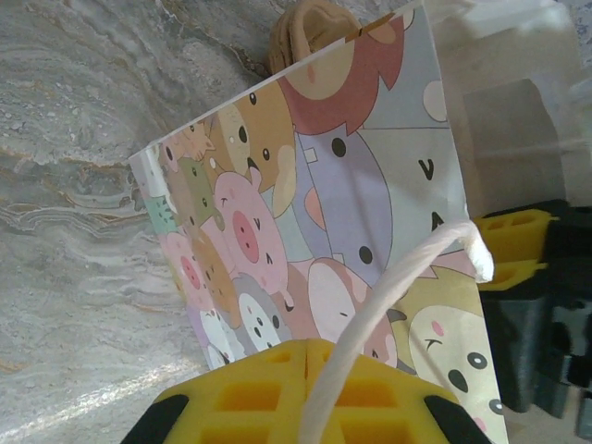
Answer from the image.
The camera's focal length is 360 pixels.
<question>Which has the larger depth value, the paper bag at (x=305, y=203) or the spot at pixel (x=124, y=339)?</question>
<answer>The spot at pixel (x=124, y=339)</answer>
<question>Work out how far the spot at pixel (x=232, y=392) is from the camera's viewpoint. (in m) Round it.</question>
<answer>~0.07 meters</answer>
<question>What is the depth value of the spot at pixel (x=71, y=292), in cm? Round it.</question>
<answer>~26 centimeters</answer>
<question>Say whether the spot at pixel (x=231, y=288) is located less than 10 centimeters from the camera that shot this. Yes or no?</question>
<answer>No</answer>
